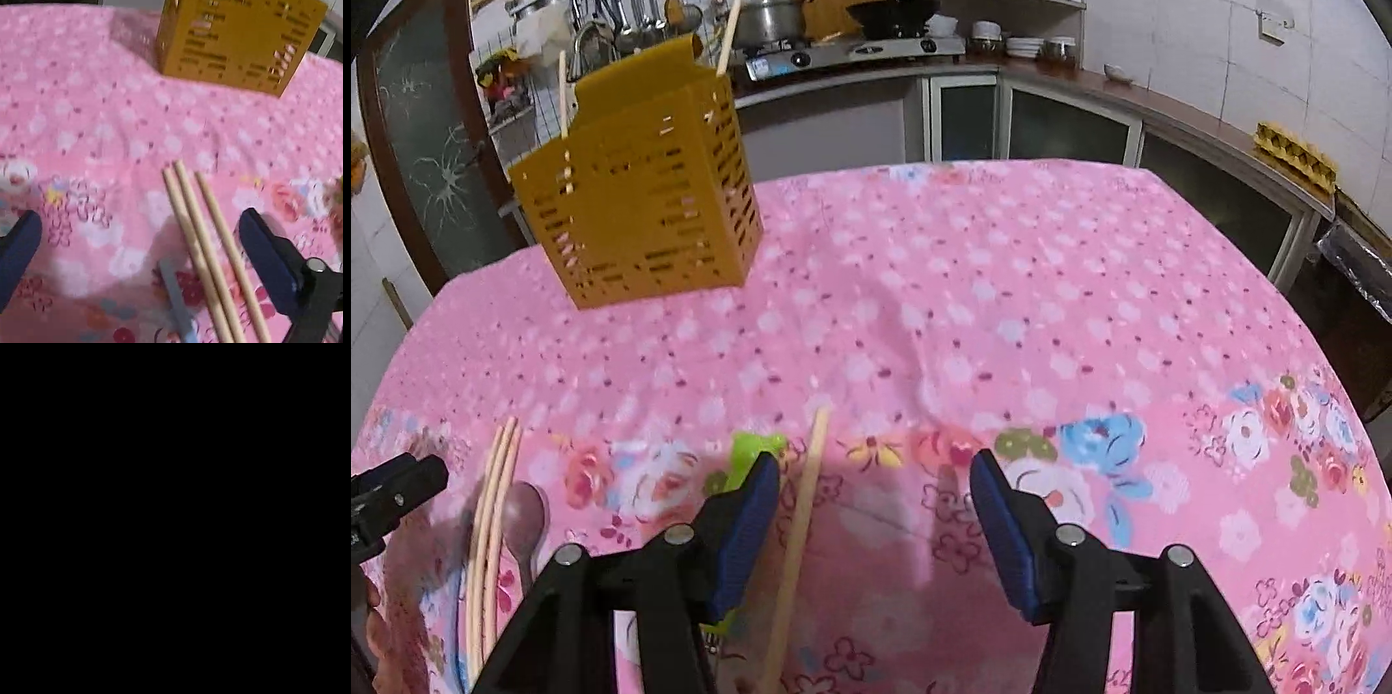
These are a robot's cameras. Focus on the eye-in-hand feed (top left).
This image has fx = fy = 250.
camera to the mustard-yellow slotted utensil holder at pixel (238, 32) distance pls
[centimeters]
~20.8 cm
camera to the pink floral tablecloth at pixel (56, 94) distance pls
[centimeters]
~18.9 cm
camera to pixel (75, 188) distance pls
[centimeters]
~15.0 cm
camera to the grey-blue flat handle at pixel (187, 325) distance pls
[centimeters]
~12.4 cm
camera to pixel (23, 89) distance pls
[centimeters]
~18.2 cm
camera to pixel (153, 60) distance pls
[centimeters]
~25.0 cm
